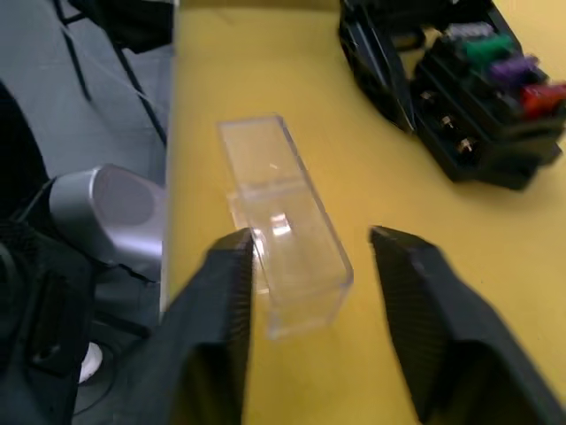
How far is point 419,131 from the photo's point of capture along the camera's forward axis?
0.541 ft

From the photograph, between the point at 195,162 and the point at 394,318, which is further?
the point at 195,162

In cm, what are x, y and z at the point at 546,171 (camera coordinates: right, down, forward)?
(12.2, -1.8, 15.7)

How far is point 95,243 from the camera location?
313 millimetres

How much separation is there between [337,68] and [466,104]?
81mm

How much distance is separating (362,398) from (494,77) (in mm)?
132

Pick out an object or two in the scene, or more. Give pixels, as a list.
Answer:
- cover [283,258]

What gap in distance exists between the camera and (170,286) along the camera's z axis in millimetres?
122

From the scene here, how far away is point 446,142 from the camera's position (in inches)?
6.13

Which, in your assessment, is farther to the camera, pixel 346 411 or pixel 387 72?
pixel 387 72

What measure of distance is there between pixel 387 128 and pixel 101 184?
25.8 cm

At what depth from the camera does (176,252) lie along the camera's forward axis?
0.130 metres

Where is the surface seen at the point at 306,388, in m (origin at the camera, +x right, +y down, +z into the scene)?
(0.007, 0.051, 0.098)

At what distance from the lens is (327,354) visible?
0.105 m

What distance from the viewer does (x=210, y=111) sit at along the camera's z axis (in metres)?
0.177

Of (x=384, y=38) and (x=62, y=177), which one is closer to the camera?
(x=384, y=38)

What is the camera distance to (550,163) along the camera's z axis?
148 millimetres

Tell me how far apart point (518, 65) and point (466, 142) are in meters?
0.035
